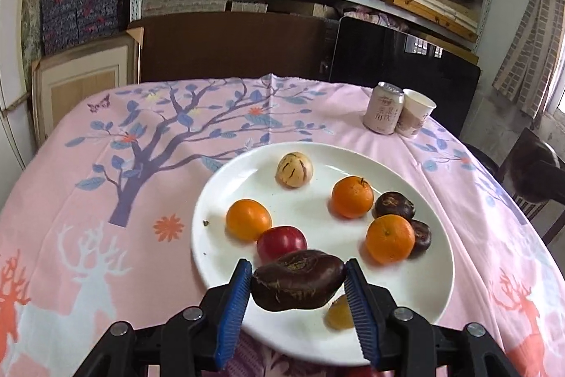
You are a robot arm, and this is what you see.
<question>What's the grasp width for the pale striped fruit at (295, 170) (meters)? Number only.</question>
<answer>0.043</answer>
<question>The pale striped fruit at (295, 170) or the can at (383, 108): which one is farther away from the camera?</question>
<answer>can</answer>
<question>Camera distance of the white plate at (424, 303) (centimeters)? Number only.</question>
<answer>20.0</answer>
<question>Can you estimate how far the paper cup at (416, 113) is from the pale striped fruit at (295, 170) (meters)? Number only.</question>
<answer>0.312</answer>
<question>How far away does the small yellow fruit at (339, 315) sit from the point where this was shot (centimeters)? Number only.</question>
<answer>17.5</answer>
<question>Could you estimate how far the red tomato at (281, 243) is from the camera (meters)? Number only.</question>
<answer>0.196</answer>
